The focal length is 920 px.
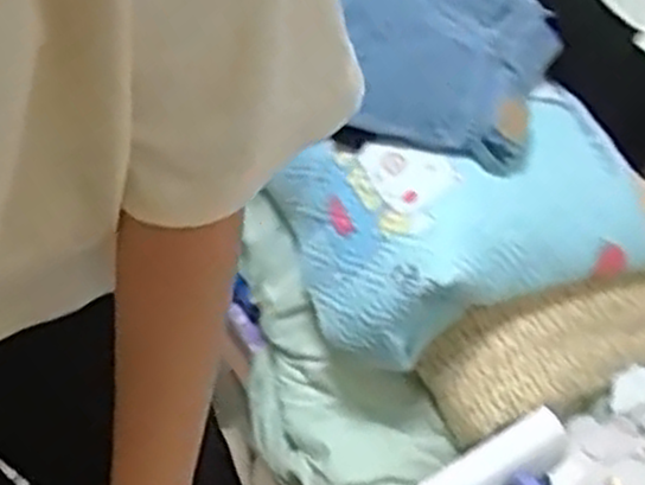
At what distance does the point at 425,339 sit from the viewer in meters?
1.004

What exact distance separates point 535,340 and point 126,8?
81.7 centimetres

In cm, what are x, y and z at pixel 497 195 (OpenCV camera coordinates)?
(20.4, -5.5, 106.4)

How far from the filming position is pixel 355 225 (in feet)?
3.312

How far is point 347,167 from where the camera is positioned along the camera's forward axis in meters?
1.026

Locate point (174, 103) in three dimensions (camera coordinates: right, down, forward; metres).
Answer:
(-0.057, -0.054, 0.362)

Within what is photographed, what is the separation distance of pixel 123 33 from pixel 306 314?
2.838 feet

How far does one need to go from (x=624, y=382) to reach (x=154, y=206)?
825 millimetres

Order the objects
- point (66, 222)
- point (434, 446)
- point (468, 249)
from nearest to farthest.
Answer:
point (66, 222), point (468, 249), point (434, 446)

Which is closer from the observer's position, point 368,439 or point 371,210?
point 371,210

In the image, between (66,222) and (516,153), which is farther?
(516,153)

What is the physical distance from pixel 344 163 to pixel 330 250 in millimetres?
100

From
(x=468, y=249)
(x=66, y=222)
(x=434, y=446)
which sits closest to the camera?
(x=66, y=222)

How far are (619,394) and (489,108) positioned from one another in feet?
1.232

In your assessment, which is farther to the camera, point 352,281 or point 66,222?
point 352,281

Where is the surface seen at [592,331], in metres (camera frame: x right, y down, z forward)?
(0.322, 0.106, 1.081)

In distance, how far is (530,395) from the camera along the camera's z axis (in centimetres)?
102.7

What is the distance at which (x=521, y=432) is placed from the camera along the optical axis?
102.0 cm

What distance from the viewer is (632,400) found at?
107.7cm

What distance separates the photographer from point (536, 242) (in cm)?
106.2

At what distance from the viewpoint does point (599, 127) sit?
3.824ft

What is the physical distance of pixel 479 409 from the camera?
1028 millimetres

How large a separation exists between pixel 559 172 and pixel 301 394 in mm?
419
